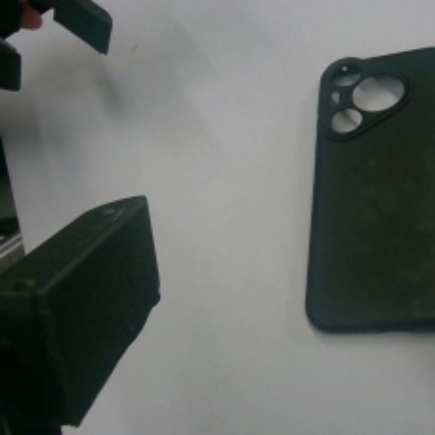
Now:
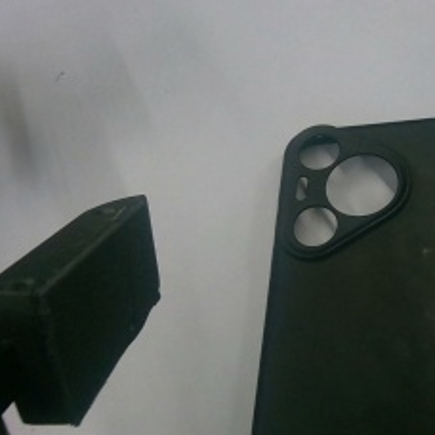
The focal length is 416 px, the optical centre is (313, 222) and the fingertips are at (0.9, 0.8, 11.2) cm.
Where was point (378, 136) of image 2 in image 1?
[389, 62]
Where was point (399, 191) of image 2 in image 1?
[405, 94]
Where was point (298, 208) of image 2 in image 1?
[333, 111]
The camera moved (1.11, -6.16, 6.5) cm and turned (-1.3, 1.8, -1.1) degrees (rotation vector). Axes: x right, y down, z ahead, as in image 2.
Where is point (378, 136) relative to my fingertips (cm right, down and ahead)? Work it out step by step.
Match in image 1: (389, 62)
Lens distortion: small
Without the rotation = (389, 62) rotated by (1.3, -1.8, 1.1) degrees = (379, 53)
Parallax in y = 53 - 136 = -83 px
Pixels from centre = 53 - 222 = -169 px
Depth = (focal length · move down - pixels from centre · move ahead) / parallax = (416 · (-6.16) - (-169) · 6.5) / (-83) = (-2562.56 - (-1098.5)) / (-83) = -1464.06 / (-83) = 17.6 cm
Right of the camera = (x - centre x) · depth / focal length = (378 - 313) · 17.6 / 416 = 2.8 cm
Down from the camera = (y - centre y) · depth / focal length = (136 - 222) · 17.6 / 416 = -3.6 cm
Offset = (right, down, depth) - fingertips = (2.8, -3.6, 17.6) - (0.9, 0.8, 11.2) = (1.9, -4.4, 6.4) cm
Between the fingers? no
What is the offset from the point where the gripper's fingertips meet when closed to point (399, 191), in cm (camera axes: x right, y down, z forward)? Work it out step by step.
Match in image 1: (405, 94)
Lens distortion: small
Without the rotation = (405, 94) rotated by (1.3, -1.8, 1.1) degrees = (395, 86)
Parallax in y = 86 - 191 = -105 px
Pixels from centre = 86 - 222 = -136 px
Depth = (focal length · move down - pixels from centre · move ahead) / parallax = (416 · (-6.16) - (-136) · 6.5) / (-105) = (-2562.56 - (-884)) / (-105) = -1678.56 / (-105) = 16.0 cm
Right of the camera = (x - centre x) · depth / focal length = (399 - 313) · 16.0 / 416 = 3.3 cm
Down from the camera = (y - centre y) · depth / focal length = (191 - 222) · 16.0 / 416 = -1.2 cm
Offset = (right, down, depth) - fingertips = (3.3, -1.2, 16.0) - (0.9, 0.8, 11.2) = (2.4, -2.0, 4.8) cm
Between the fingers? no
